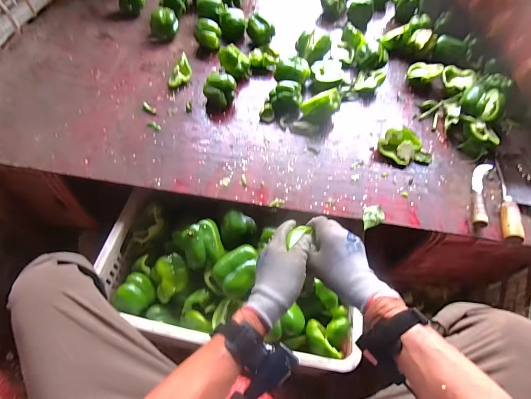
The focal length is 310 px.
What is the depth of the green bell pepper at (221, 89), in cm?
73.6
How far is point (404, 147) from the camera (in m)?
0.654
